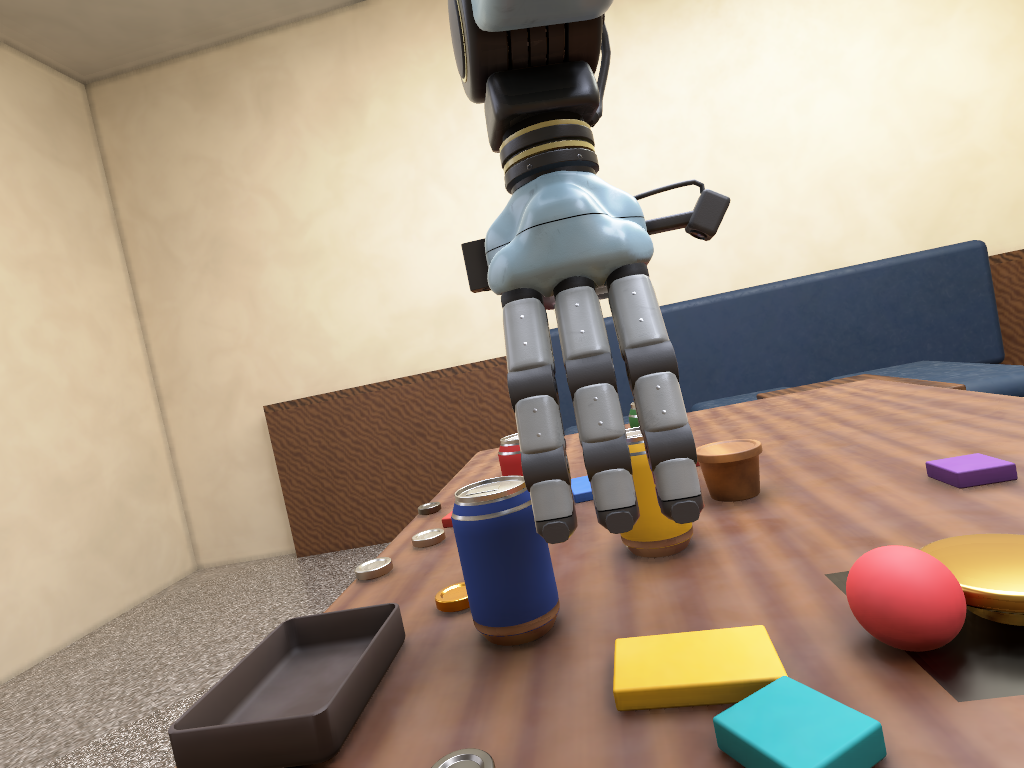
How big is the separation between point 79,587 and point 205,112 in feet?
9.55

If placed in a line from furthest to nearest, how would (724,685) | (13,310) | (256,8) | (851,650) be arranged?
(256,8) → (13,310) → (851,650) → (724,685)

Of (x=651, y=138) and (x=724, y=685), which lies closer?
(x=724, y=685)

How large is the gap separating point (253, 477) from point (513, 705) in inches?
154.00

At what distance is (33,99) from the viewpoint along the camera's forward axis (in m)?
3.37

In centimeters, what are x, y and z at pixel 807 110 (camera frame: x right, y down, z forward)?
(167.5, -155.0, 325.8)

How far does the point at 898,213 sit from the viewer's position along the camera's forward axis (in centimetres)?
323.8

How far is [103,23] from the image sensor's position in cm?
325.6

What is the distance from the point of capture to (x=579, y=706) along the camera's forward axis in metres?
0.32

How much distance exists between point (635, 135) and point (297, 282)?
227.6 centimetres

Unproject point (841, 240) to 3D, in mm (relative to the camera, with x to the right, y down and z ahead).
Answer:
(1882, -820, 3284)

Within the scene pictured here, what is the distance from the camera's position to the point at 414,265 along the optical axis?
3593 mm

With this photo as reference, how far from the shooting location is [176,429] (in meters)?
3.87

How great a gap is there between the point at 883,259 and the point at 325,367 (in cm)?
331.0

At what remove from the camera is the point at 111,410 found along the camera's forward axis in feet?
11.42

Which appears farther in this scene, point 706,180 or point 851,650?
point 706,180

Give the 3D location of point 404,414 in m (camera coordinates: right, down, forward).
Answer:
(-0.663, 0.188, 3.543)

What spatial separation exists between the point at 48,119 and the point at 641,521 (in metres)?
4.46

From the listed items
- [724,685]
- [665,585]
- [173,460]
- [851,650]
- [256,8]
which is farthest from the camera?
[173,460]

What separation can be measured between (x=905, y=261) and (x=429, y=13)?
10.058 feet

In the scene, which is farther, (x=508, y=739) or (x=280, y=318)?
(x=280, y=318)

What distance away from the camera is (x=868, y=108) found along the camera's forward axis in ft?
10.56

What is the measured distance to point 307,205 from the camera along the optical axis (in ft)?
11.97
